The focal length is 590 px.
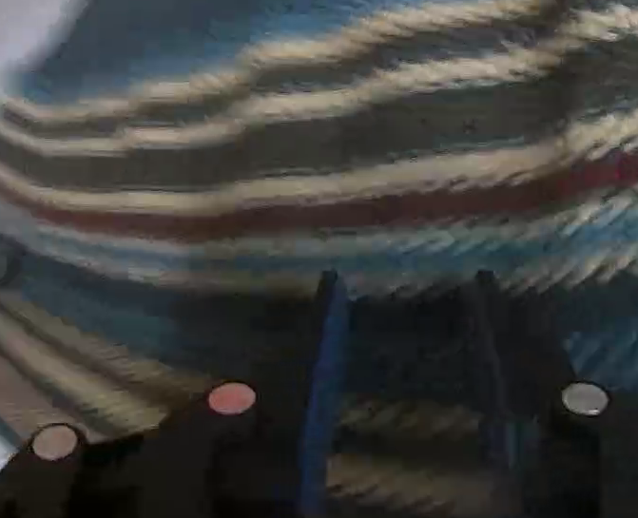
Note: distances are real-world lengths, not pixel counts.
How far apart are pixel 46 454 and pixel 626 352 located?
0.376 ft

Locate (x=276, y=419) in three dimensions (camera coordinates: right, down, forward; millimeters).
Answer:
(-7, 24, 85)

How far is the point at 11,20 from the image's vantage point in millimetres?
505

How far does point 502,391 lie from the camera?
8.7 centimetres

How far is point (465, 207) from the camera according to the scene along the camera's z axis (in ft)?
0.480

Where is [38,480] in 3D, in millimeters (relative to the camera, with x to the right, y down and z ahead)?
(-41, 33, 73)

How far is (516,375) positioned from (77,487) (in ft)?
0.227

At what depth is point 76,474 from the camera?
0.246 ft

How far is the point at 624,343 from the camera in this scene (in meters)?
0.117

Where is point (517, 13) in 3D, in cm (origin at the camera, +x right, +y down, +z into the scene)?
(5.4, -6.7, 14.4)

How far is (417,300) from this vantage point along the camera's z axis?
0.150 m

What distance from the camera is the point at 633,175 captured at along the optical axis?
0.383 feet

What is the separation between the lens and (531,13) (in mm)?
141

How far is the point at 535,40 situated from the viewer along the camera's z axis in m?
0.139

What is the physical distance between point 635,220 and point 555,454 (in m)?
0.066
